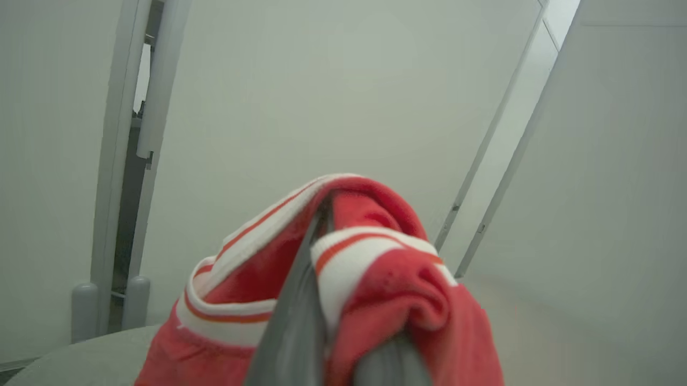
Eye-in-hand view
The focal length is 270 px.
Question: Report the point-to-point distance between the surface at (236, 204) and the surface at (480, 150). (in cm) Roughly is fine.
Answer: 98

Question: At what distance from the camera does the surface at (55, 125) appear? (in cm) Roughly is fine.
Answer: 35

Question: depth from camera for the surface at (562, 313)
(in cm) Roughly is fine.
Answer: 79

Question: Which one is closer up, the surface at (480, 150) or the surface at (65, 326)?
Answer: surface at (65, 326)

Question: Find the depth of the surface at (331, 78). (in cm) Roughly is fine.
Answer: 58

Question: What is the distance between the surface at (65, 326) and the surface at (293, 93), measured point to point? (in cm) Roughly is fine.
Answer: 62

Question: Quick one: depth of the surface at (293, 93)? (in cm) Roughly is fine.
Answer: 55

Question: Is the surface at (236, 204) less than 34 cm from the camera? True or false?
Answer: False

